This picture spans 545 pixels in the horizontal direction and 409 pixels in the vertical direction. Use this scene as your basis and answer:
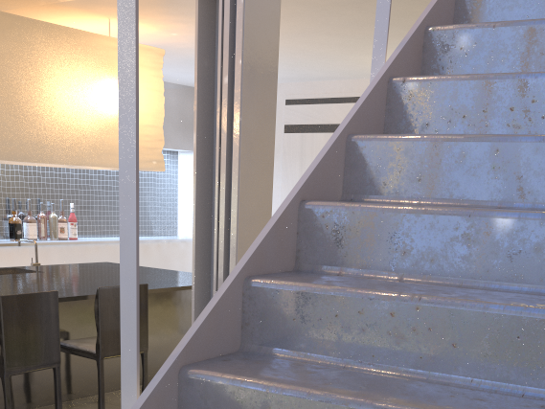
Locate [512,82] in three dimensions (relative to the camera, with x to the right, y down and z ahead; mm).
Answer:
(322, -151, 1169)

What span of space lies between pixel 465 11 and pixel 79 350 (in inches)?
57.7

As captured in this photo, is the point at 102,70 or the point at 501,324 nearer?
the point at 501,324

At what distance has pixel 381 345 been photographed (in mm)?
850

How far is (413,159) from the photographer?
1.10m

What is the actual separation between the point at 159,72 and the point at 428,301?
2.48m

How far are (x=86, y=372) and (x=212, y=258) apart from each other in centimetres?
68

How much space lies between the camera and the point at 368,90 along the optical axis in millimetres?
1216

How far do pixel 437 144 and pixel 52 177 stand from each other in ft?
11.1

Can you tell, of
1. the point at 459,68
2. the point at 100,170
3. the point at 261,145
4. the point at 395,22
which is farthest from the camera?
the point at 100,170

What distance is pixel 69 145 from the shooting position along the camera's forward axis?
2.84 metres

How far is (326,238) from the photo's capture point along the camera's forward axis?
1.03 meters

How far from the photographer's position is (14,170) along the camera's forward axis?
4015 mm

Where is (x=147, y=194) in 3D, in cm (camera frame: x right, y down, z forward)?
(-71, -4, 472)

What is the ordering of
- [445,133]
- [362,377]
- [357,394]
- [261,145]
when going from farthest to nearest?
1. [261,145]
2. [445,133]
3. [362,377]
4. [357,394]

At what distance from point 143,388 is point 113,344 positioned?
20cm

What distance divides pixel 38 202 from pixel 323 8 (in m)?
2.00

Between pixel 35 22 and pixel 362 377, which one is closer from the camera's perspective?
pixel 362 377

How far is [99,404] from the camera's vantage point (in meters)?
2.30

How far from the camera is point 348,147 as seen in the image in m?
1.15

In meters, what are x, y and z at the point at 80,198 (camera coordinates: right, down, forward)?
(-1.00, -0.02, 4.34)

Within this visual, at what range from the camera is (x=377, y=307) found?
0.85 metres

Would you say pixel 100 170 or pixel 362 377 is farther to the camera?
pixel 100 170
